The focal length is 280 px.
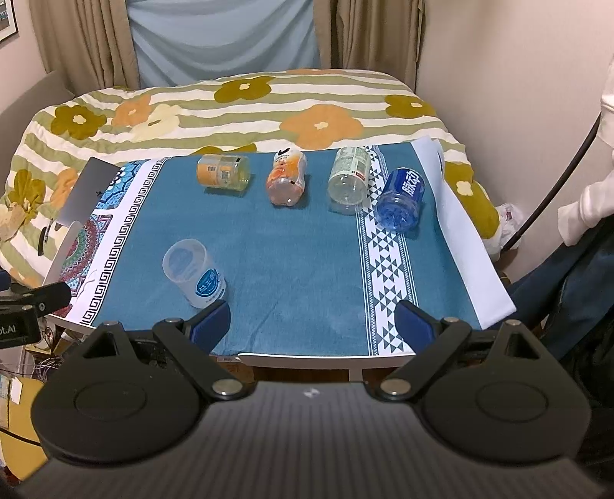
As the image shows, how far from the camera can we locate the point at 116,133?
3.420 ft

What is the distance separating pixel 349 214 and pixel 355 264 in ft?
0.301

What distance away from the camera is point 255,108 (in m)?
1.048

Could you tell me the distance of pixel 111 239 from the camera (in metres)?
0.432

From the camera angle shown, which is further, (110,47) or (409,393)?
(110,47)

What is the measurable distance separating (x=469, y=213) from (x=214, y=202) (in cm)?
57.4

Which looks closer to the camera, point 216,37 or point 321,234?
point 321,234

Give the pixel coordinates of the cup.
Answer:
(193,273)

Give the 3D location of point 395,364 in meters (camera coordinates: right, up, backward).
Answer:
(0.102, -0.154, -0.308)

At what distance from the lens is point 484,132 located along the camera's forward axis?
892mm

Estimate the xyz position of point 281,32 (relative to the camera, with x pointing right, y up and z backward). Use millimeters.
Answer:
(-166, 1177, -1353)

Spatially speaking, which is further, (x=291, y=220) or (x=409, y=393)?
(x=291, y=220)

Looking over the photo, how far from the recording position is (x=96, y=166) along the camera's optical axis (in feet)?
2.423

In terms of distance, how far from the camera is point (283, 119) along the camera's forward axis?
99.5 centimetres

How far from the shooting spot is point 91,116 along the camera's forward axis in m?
1.053

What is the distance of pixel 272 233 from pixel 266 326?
0.492 feet

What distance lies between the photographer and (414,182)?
1.346 ft

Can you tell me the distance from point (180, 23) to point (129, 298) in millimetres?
1641
